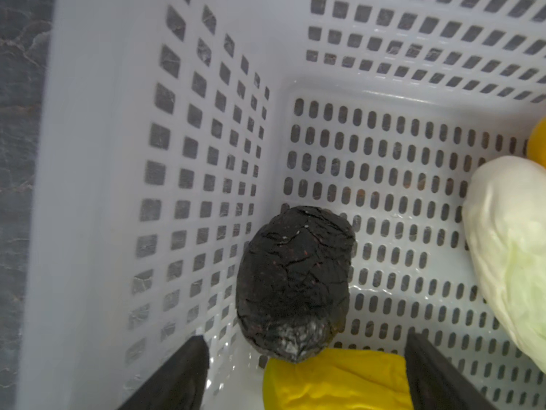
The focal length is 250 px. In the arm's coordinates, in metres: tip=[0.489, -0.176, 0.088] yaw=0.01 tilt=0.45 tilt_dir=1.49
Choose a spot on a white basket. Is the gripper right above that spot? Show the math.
White basket: pixel (279, 101)
Spot straight below the gripper: (297, 330)
Offset right in the image ~ -0.010 m
Offset up in the image ~ 0.115 m
Image right, in the arm's axes = (cos(yaw), sin(yaw)) = (cos(0.01), sin(0.01)) = (1.000, 0.010)
Image up, in the arm's axes = (-sin(yaw), cos(yaw)) = (-0.010, 1.000)
Move = offset right * image right + offset up * image up = -0.010 * (1.000, 0.010) + 0.115 * (-0.010, 1.000) = (-0.011, 0.115) m
Target = tip + move = (0.489, -0.176) + (-0.011, 0.115) = (0.478, -0.061) m
Distance to move = sqrt((-0.011)**2 + 0.115**2) = 0.116 m
Lined up (within 0.02 m)? 0.116 >= 0.02, so no
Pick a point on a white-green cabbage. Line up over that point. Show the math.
White-green cabbage: pixel (541, 288)
Spot straight below the gripper: (297, 330)
Offset right in the image ~ 0.118 m
Offset up in the image ~ 0.016 m
Image right, in the arm's axes = (cos(yaw), sin(yaw)) = (cos(0.01), sin(0.01)) = (1.000, 0.010)
Image up, in the arm's axes = (-sin(yaw), cos(yaw)) = (-0.010, 1.000)
Move = offset right * image right + offset up * image up = 0.118 * (1.000, 0.010) + 0.016 * (-0.010, 1.000) = (0.118, 0.017) m
Target = tip + move = (0.489, -0.176) + (0.118, 0.017) = (0.607, -0.159) m
Distance to move = sqrt(0.118**2 + 0.017**2) = 0.119 m
Already lined up (within 0.02 m)? 0.119 >= 0.02, so no
